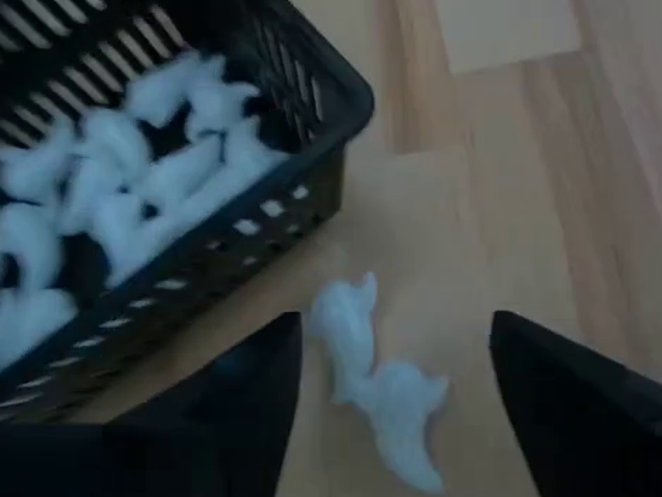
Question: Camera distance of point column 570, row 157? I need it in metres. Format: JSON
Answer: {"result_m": 0.128}

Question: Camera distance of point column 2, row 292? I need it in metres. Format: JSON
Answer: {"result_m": 0.145}

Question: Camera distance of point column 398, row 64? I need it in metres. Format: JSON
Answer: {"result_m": 0.149}

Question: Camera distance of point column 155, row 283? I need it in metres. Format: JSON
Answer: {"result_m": 0.097}

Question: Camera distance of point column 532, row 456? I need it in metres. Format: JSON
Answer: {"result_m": 0.085}

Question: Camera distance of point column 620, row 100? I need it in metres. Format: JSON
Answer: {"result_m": 0.130}

